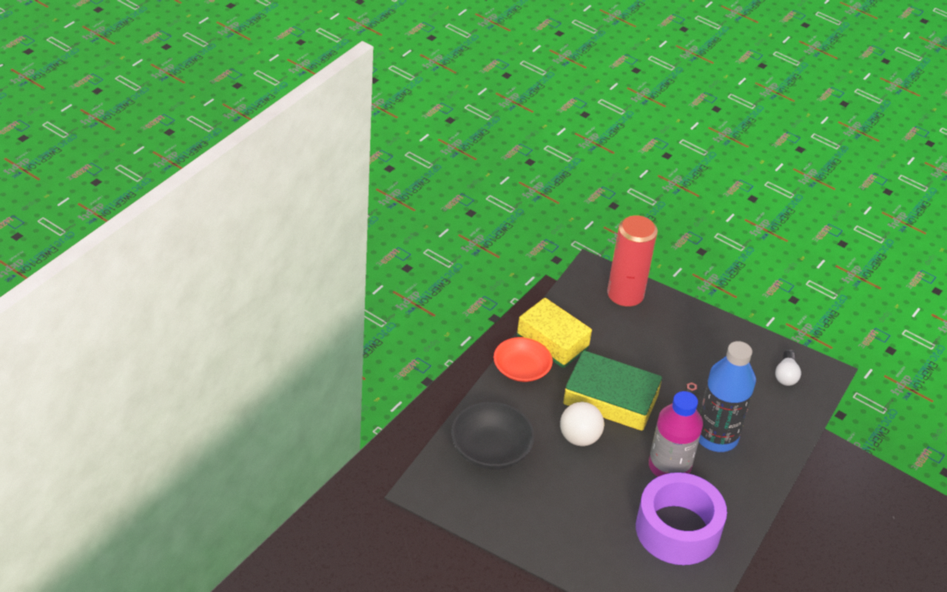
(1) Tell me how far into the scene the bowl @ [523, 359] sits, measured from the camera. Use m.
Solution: It's 2.23 meters away.
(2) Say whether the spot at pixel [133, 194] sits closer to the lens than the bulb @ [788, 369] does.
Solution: no
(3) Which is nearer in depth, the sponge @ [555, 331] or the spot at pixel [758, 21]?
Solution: The sponge @ [555, 331], I think.
